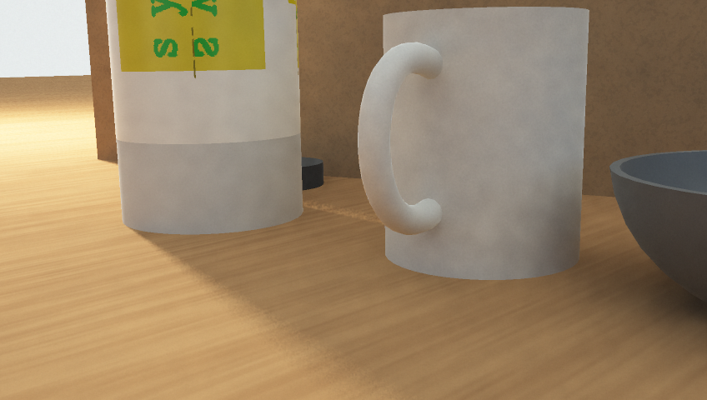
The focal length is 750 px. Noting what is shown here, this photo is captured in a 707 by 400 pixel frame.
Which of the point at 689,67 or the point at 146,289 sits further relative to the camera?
the point at 689,67

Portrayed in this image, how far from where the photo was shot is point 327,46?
1.556ft

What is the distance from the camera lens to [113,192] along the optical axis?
441 mm

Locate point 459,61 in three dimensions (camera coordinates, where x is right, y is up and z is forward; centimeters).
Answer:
(3.5, 4.5, 24.5)

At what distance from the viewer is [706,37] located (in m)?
0.368

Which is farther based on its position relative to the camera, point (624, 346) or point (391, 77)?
point (391, 77)

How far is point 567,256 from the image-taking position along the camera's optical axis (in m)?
0.267

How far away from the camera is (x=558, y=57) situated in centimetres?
24.8

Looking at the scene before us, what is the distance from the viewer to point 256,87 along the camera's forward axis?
329mm

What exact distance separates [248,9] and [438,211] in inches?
5.15

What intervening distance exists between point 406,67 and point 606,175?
0.210 meters

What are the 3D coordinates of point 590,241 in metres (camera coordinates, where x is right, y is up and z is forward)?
(0.097, -0.017, 0.308)

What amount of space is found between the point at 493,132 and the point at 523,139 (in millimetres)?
10

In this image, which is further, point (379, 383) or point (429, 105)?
point (429, 105)

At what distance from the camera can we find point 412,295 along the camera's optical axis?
0.241 meters

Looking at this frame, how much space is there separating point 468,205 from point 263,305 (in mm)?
76

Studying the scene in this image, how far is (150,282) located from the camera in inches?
10.27
